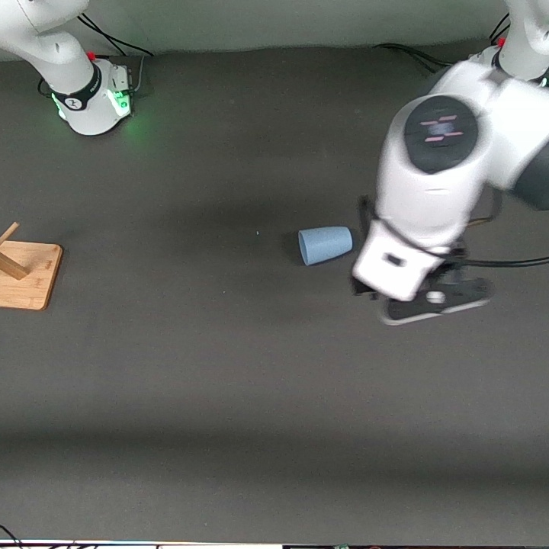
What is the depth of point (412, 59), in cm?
130.2
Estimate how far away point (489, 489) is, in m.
0.94
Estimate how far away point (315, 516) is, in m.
0.94
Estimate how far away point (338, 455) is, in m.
0.98
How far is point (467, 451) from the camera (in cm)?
96.8
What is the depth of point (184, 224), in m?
1.17
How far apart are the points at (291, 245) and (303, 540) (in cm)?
60.4
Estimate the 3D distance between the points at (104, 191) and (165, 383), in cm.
50.0
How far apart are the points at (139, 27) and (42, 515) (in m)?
1.16
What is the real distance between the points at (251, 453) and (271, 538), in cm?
15.6
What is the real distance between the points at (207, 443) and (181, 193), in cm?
57.9
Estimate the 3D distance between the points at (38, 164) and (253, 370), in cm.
75.5
